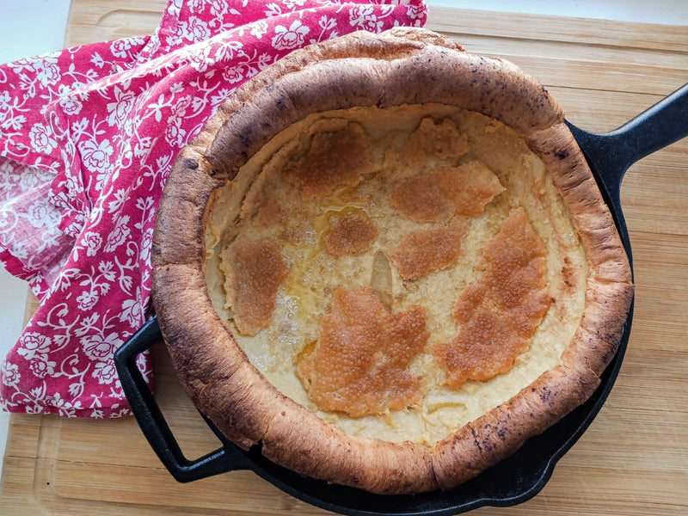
What's the actual width across the golden brown crust?
Answer: 28 centimeters
How far is the skillet side handle at pixel (157, 419) to the golden brown crust at pixel (379, 87)?
Answer: 25 centimeters
Please estimate the real-world length of the skillet side handle at pixel (157, 419), taking its longest visible dimension.
Answer: 10 centimeters
